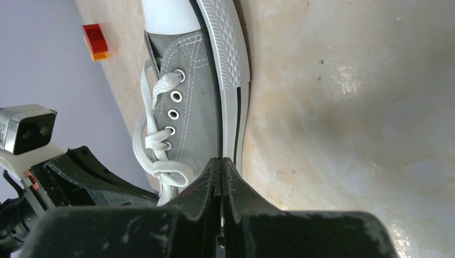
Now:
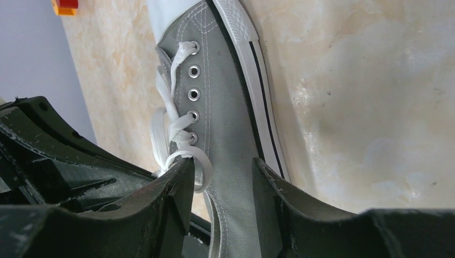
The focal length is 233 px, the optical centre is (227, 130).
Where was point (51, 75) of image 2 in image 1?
[99, 114]
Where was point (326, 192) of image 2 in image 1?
[347, 187]
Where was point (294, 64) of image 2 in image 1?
[275, 40]
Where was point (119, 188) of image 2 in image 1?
hidden
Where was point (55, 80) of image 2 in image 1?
[103, 118]
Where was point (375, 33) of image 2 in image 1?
out of view
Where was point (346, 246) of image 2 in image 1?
on the gripper
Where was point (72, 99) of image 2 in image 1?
[118, 133]
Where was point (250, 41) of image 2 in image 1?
moved
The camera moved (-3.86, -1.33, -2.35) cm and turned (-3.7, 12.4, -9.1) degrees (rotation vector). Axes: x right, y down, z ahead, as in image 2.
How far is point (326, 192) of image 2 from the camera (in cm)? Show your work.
Match in image 1: (347, 187)
Lens distortion: small
Without the rotation = (347, 187) rotated by (3.7, -12.4, 9.1) degrees = (280, 180)
Disparity in x = 280 − 326 = -46 px
Pixels from centre = 280 − 227 = 53 px
Depth = (focal length × move right − pixels from centre × move ahead) ÷ disparity = (233 × (-3.86) − 53 × (-2.35)) ÷ (-46) = (-899.38 − (-124.55)) ÷ (-46) = -774.83 ÷ (-46) = 16.8 cm
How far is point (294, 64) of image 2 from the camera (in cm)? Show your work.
Match in image 1: (275, 40)
Lens distortion: small
Without the rotation = (275, 40) rotated by (3.7, -12.4, 9.1) degrees = (239, 30)
Disparity in x = 239 − 294 = -55 px
Pixels from centre = 239 − 227 = 12 px
Depth = (focal length × move right − pixels from centre × move ahead) ÷ disparity = (233 × (-3.86) − 12 × (-2.35)) ÷ (-55) = (-899.38 − (-28.2)) ÷ (-55) = -871.18 ÷ (-55) = 15.8 cm
